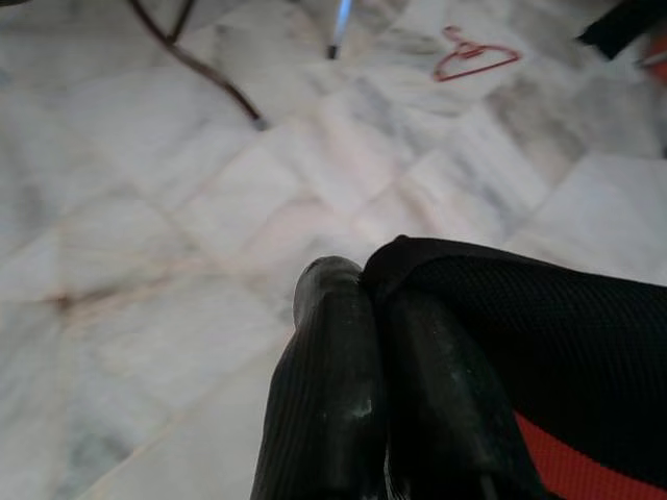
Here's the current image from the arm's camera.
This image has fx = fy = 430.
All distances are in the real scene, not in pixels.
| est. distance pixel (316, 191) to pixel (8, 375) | 0.58 m |
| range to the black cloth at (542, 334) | 0.07 m |
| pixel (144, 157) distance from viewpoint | 0.80 m |
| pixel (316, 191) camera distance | 0.86 m |
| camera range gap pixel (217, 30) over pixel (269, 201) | 0.15 m |
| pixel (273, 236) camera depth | 0.80 m |
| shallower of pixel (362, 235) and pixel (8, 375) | Pixel (8, 375) |
